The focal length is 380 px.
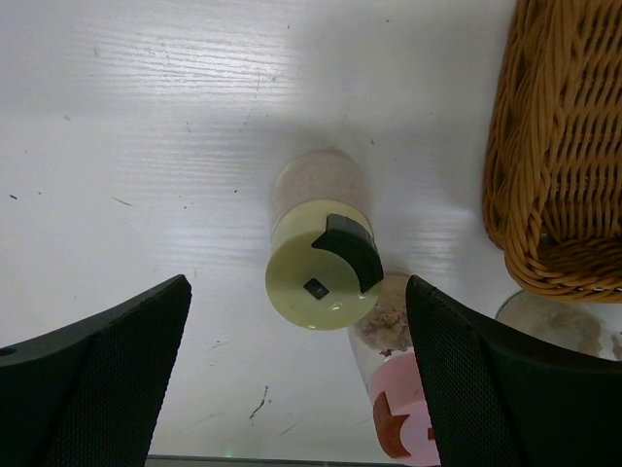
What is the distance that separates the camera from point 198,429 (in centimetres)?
33.3

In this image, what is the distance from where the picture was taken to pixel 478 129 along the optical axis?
9.00 inches

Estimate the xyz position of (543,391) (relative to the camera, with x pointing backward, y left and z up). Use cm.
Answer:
(-5.9, -3.6, -2.4)

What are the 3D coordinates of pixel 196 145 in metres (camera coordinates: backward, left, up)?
(-0.234, 0.070, 0.056)

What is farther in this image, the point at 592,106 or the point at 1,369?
the point at 592,106

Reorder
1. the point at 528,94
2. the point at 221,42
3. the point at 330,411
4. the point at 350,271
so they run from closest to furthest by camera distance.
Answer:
the point at 350,271 < the point at 528,94 < the point at 221,42 < the point at 330,411

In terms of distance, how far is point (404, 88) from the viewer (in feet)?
0.720

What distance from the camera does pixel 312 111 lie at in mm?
225

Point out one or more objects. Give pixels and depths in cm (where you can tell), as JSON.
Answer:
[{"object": "pink-capped jar", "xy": [400, 413], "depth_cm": 17.9}, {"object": "white table", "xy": [146, 146], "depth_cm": 23.4}, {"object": "wicker tray", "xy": [559, 146]}, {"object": "yellow-capped jar", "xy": [322, 283], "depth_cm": 15.0}]

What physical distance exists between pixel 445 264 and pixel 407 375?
3.99 inches

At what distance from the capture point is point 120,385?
3.79 inches

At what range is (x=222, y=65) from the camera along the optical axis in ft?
0.706

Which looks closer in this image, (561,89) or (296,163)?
(561,89)

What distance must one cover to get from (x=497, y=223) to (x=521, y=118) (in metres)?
0.064

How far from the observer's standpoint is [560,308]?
251 mm

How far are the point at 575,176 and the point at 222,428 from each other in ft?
1.087

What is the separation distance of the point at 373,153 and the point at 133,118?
14.6 centimetres

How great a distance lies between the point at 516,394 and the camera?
6.6 centimetres
